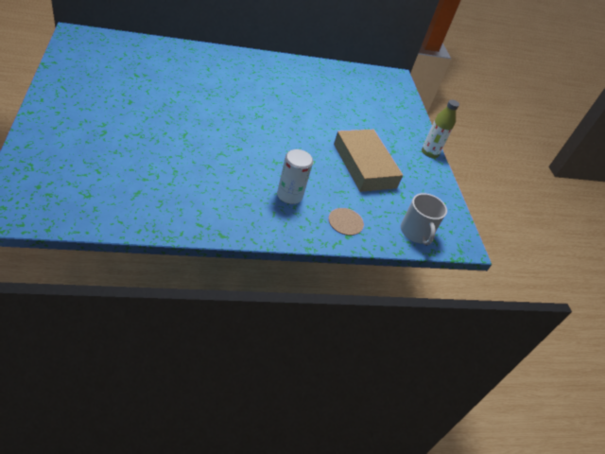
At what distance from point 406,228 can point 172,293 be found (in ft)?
2.041

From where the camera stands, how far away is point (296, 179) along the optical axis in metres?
1.199

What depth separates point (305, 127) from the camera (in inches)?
58.59

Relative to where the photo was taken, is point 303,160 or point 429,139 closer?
point 303,160

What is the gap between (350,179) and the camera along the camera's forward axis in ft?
4.500

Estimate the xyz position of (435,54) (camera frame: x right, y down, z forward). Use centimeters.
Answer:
(65.7, -85.3, 258.1)

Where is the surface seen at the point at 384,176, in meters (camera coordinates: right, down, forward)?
(0.209, -0.129, 1.331)

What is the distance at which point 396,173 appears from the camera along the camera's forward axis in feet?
4.425

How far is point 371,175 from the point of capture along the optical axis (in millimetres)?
1322

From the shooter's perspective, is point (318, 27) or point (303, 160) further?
point (318, 27)

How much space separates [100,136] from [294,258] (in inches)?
22.64

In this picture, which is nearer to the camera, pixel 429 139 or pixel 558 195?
pixel 429 139

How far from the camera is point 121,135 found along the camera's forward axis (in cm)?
130.6

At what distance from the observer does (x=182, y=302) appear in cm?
85.8

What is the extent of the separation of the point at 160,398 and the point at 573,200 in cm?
232.9

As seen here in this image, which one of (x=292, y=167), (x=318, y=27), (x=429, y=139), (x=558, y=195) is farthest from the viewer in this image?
(x=558, y=195)

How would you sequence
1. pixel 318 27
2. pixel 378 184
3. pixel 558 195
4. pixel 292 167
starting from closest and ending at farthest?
pixel 292 167 < pixel 378 184 < pixel 318 27 < pixel 558 195

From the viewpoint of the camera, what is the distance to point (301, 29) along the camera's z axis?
169.1cm

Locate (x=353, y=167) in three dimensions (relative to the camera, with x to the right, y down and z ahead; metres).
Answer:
(0.132, -0.154, 1.363)

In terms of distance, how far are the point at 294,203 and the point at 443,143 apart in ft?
1.654

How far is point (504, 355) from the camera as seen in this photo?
1117mm

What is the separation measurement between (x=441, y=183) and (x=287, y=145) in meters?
0.437

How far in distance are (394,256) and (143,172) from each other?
0.624 meters
